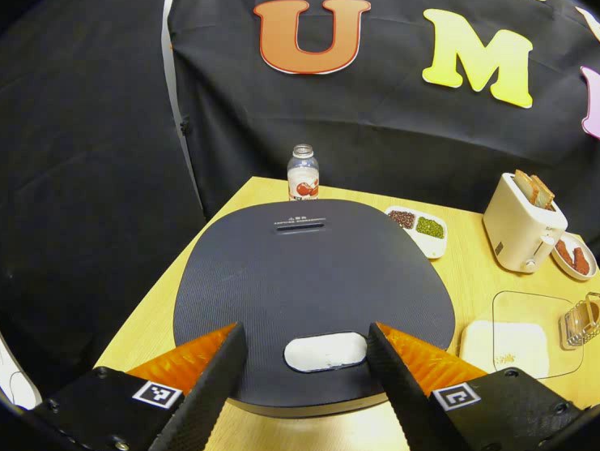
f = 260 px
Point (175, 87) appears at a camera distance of 646 millimetres.
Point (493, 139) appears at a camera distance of 518 millimetres.
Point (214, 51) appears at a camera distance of 559 millimetres.
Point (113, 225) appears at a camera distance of 649 millimetres.
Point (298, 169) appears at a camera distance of 463 millimetres.
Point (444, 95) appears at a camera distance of 512 millimetres.
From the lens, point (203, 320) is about 164 millimetres away.
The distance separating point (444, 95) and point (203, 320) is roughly 722 millimetres.
